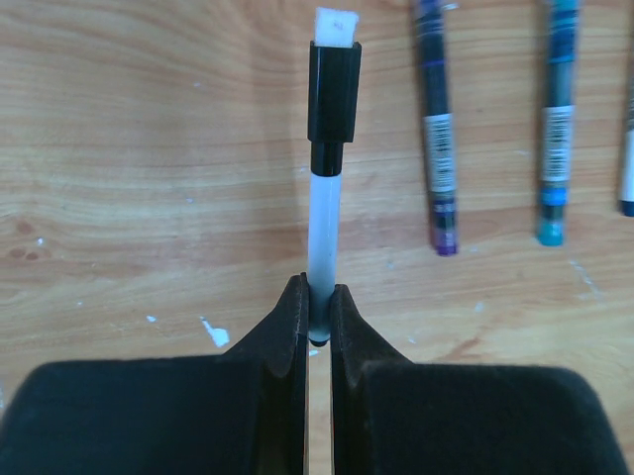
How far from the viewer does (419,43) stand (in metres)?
0.142

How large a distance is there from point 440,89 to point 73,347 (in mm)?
182

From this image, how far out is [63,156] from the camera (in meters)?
0.141

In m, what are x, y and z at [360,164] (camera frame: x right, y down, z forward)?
(0.015, -0.031, 0.156)

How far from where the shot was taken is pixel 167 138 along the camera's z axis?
14.4cm

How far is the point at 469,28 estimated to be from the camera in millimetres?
147

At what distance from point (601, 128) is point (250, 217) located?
156 millimetres

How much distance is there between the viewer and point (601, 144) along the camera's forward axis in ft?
0.550

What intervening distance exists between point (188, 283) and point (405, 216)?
95mm

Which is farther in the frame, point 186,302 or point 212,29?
point 186,302

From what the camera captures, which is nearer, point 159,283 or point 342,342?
point 342,342

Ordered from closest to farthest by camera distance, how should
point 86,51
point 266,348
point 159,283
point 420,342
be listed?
point 266,348, point 86,51, point 159,283, point 420,342

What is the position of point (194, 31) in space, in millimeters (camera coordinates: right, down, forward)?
(-45, -74, 136)

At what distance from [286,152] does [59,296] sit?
0.109m

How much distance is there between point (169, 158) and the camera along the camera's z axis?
14.6 cm

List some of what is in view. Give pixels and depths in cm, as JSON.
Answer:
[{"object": "black cap", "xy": [334, 94], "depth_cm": 9.2}, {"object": "pale-barrelled pen", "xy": [324, 223], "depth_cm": 11.5}]

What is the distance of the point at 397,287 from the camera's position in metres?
0.174

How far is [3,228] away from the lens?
0.476ft
